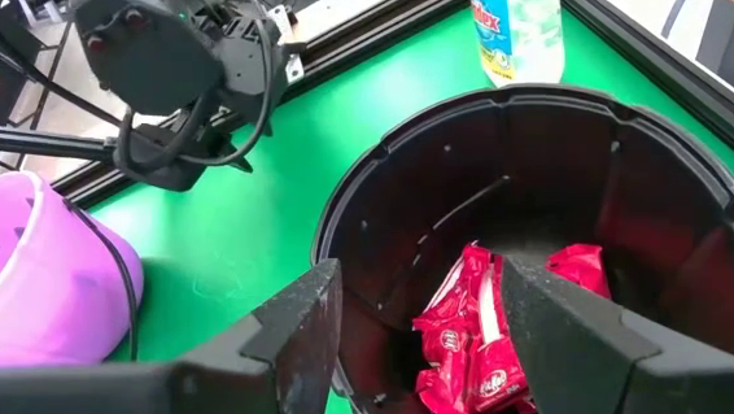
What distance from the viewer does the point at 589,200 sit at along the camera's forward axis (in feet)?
0.795

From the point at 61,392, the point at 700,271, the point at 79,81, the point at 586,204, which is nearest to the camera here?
the point at 61,392

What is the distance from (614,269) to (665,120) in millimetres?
115

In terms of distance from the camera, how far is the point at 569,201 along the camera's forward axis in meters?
0.254

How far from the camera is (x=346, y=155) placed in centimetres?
42.7

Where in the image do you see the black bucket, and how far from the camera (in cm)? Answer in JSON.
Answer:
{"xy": [639, 199], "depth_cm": 20.4}

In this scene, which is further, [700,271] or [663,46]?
[663,46]

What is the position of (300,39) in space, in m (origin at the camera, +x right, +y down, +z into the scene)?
(-0.089, -0.225, 0.569)

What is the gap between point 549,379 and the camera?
0.080 m

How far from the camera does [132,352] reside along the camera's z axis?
39.2cm

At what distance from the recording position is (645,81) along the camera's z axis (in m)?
0.333

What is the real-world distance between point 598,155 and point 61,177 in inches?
26.24

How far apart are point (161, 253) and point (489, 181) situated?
365 mm

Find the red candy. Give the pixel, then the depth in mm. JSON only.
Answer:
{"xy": [484, 341], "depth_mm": 242}

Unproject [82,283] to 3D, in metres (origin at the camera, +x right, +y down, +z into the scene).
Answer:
(-0.236, 0.064, 0.353)

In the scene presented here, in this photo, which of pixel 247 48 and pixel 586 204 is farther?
pixel 247 48

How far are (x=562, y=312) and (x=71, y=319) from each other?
1.299 ft

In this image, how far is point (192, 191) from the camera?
495mm

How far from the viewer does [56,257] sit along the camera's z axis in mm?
335
